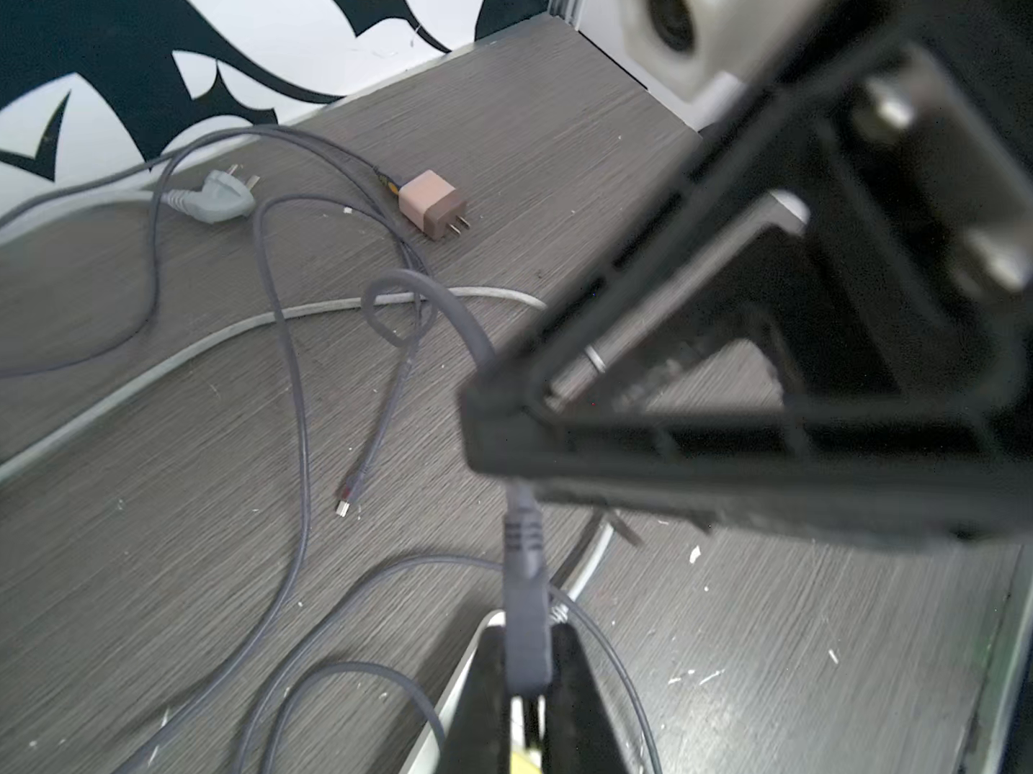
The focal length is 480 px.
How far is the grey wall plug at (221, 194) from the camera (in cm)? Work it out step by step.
Physical span ≈ 6.3 cm
Edge pixels: (172, 208), (253, 186)
Span in pixels = sqrt((253 - 172)^2 + (208 - 186)^2) = 84 px
Distance = focal length * physical span / span in pixels = 480 * 6.3 / 84 = 36.0 cm
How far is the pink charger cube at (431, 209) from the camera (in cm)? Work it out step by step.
Physical span ≈ 4.8 cm
Edge pixels: (415, 226), (454, 187)
Span in pixels = sqrt((454 - 415)^2 + (226 - 187)^2) = 55 px
Distance = focal length * physical span / span in pixels = 480 * 4.8 / 55 = 41.9 cm
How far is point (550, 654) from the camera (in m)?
0.08
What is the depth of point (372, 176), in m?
0.45
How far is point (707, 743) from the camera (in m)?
0.30
